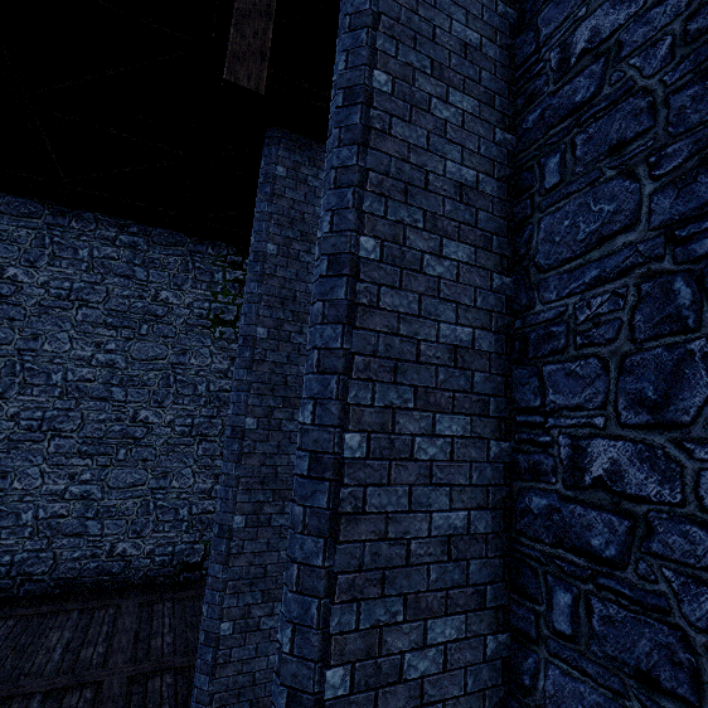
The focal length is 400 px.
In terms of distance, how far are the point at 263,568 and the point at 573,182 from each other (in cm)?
658

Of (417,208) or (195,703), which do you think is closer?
(417,208)

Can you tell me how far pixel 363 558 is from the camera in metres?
2.82

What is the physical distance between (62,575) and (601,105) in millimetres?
13885

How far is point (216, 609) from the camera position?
6137 mm

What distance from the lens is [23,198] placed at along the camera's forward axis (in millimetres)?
10902

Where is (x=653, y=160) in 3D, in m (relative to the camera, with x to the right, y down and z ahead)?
(2.05, -1.32, 2.67)

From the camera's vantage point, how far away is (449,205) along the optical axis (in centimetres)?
351

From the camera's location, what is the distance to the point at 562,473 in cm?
300

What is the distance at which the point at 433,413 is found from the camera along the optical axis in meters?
3.20

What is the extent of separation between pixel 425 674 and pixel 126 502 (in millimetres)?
10615

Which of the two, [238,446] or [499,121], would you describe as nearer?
[499,121]

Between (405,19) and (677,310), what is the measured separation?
3330 mm

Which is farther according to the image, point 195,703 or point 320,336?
point 195,703

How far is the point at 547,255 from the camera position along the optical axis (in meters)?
3.40

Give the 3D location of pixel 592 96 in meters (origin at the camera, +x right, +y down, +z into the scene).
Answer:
(1.94, -2.09, 3.18)

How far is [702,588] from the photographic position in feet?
7.03

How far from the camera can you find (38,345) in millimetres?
10668

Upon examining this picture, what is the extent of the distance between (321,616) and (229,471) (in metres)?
4.17

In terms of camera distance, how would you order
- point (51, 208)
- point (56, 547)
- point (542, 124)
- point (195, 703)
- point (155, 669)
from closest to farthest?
point (542, 124), point (195, 703), point (155, 669), point (56, 547), point (51, 208)

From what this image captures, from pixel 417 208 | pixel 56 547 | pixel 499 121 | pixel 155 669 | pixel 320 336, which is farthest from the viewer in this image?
pixel 56 547

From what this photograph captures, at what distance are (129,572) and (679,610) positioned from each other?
40.7 feet

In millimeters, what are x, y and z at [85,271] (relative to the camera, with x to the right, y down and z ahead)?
(-7355, -2274, 11272)
